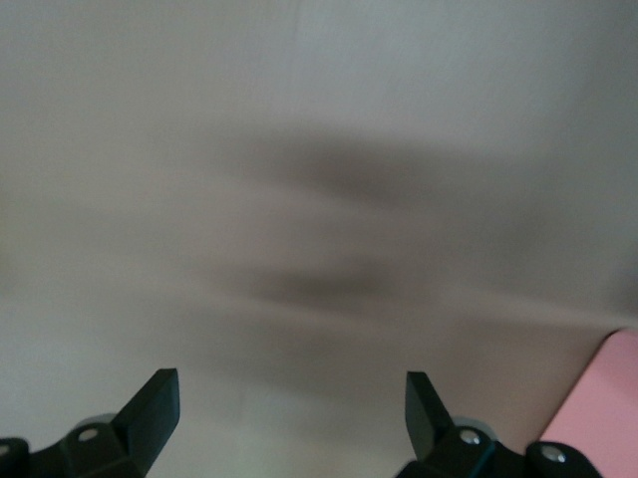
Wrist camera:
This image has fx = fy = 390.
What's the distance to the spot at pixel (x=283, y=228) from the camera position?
Roughly 0.282 metres from the viewpoint.
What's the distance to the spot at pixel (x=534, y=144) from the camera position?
Roughly 0.241 metres from the viewpoint.
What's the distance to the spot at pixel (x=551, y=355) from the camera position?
Roughly 0.295 metres from the viewpoint.
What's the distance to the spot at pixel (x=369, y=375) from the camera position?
Roughly 0.323 metres from the viewpoint.
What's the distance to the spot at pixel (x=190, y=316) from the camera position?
Roughly 0.321 metres from the viewpoint.
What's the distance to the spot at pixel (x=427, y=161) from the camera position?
Roughly 0.252 metres from the viewpoint.
